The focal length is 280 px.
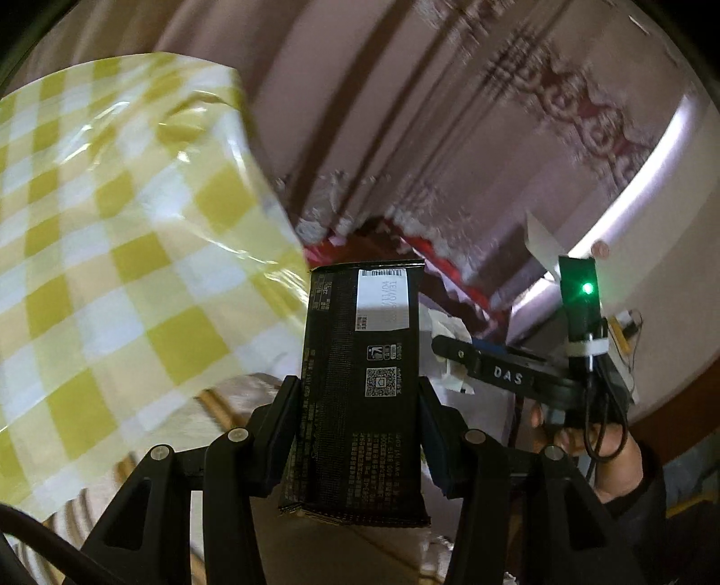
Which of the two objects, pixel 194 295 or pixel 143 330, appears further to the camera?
pixel 194 295

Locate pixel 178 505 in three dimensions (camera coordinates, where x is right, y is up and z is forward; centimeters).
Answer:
(-5.0, -5.5, 5.2)

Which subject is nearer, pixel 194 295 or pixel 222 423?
pixel 222 423

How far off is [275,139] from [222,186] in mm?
503

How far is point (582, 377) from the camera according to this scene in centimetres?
13.0

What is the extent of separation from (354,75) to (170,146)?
609 millimetres

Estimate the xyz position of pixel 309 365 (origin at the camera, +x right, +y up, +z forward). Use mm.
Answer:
(-19, -24, 117)

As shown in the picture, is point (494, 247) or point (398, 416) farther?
point (494, 247)

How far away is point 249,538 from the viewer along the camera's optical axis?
0.137 feet

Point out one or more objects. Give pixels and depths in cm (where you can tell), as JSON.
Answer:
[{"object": "long black snack packet", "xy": [362, 387], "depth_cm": 10.8}, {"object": "yellow checked table", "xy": [113, 270]}]

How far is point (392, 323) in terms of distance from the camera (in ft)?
0.40

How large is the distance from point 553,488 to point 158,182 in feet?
1.23

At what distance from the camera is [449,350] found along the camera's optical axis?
0.663 ft

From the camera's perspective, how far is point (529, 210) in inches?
45.33

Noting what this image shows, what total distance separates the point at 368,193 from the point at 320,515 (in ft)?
3.92

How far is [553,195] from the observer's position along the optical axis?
1039 mm

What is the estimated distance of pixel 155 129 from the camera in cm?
20.1

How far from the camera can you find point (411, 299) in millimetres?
128
